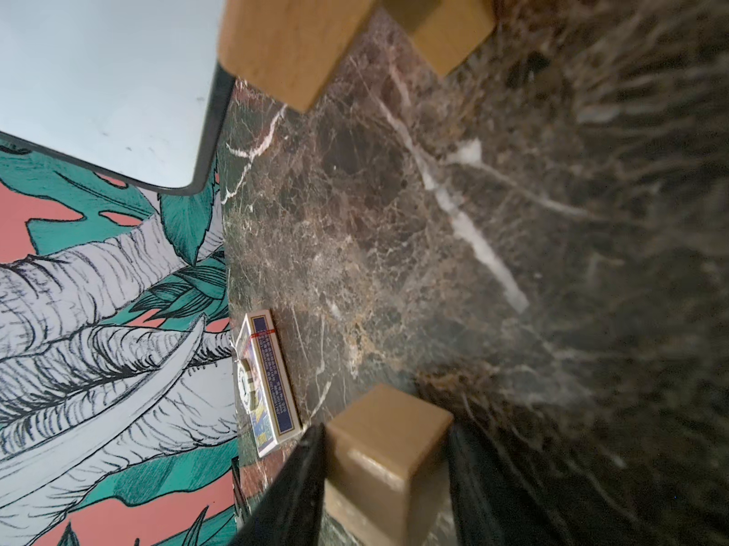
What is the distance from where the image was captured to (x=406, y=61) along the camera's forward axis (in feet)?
0.322

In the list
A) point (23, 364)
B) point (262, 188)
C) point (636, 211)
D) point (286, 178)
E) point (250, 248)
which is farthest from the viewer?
point (23, 364)

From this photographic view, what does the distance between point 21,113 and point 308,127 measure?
10.5cm

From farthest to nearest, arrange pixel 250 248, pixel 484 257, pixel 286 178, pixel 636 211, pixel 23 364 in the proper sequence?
pixel 23 364
pixel 250 248
pixel 286 178
pixel 484 257
pixel 636 211

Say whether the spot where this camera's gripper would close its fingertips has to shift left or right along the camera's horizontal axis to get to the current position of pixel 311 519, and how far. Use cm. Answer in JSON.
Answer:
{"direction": "left", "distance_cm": 1.9}

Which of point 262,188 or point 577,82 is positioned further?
point 262,188

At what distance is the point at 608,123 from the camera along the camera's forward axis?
0.056m

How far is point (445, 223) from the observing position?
92 millimetres

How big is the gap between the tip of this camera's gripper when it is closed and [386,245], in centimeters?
6.1

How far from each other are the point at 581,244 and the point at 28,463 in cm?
52.3

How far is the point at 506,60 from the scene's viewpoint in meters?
0.071

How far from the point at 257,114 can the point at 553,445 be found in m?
0.246

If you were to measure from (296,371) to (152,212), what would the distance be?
289 millimetres

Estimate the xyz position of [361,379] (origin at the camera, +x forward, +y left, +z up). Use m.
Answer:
(0.143, 0.001, -0.046)

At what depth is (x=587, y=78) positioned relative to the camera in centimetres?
5.8

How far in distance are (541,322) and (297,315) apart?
0.156 metres

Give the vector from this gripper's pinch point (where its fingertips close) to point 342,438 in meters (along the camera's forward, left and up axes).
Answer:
(-0.008, 0.012, 0.004)

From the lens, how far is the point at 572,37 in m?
0.059

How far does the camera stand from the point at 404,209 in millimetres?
107

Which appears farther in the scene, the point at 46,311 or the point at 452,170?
the point at 46,311

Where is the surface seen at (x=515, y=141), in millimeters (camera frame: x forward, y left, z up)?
(71, -37, 30)

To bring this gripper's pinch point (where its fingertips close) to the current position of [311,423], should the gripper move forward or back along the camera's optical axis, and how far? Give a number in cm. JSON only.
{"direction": "forward", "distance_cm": 10.0}

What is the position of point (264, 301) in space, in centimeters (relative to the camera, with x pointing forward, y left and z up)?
(25.5, 8.0, -2.2)

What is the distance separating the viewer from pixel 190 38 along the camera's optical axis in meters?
0.078

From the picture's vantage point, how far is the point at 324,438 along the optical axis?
92mm

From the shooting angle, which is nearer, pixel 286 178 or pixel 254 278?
pixel 286 178
